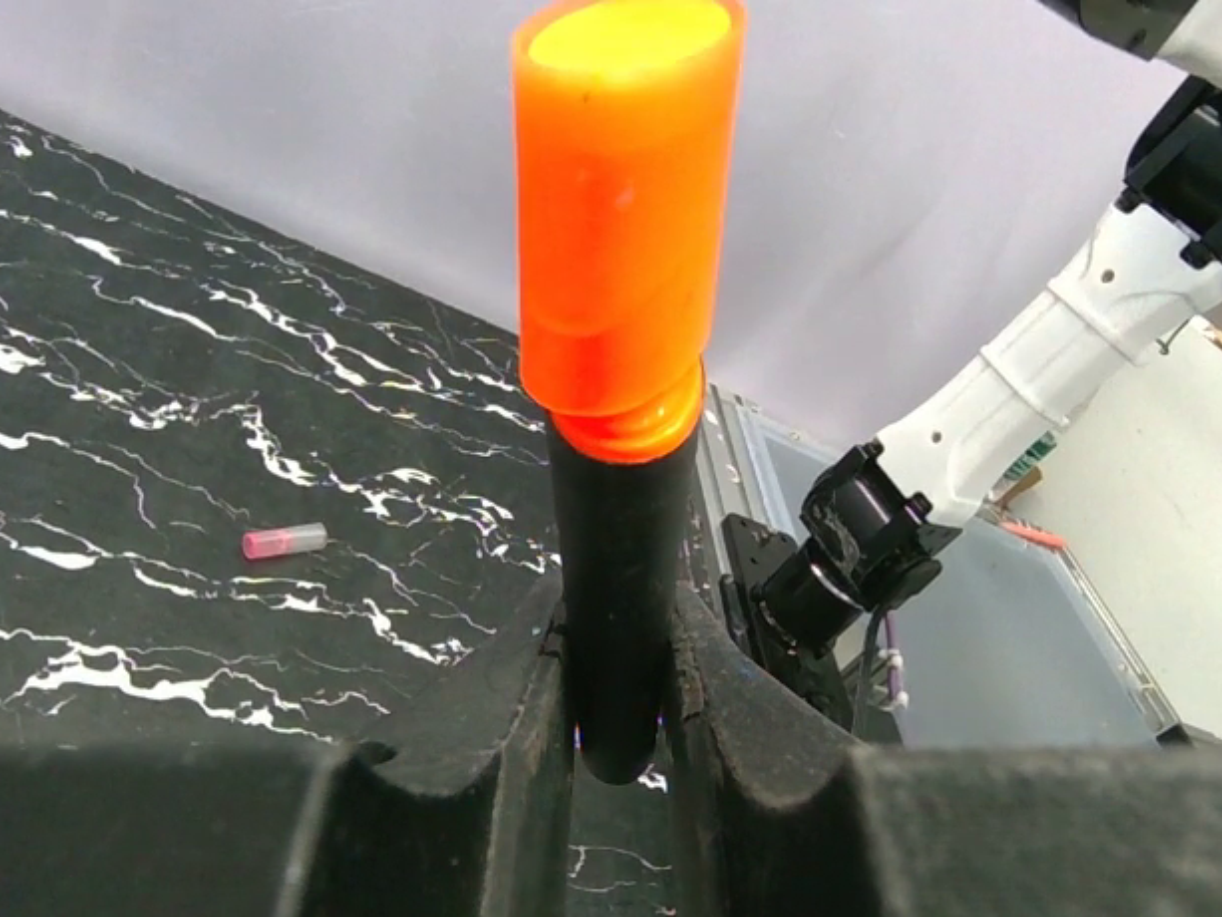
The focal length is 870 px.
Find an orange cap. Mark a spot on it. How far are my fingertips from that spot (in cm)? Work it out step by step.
Where the fingertips would meet: pixel (618, 589), depth ≈ 14.9 cm
Orange cap: pixel (626, 64), depth ≈ 6.0 cm
Forward = object depth - fingertip depth = 6.0 - 14.9 = -8.9 cm
Right of the fingertips ≈ 0.2 cm
Down from the fingertips ≈ -4.7 cm
Total distance = √(forward² + right² + down²) = √((-8.9)² + 0.2² + (-4.7)²) = 10.1 cm
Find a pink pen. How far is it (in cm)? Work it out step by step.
Pixel: (292, 539)
Edge pixels: (241, 547), (325, 537)
Apparent span = √((325 - 241)² + (547 - 537)²) = 85 px
Physical span ≈ 4.0 cm
Distance = focal length × physical span / apparent span = 870 × 4.0 / 85 = 40.9 cm
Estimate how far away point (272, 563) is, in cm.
42.0
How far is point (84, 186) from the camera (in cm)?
54.9
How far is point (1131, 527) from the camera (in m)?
2.463
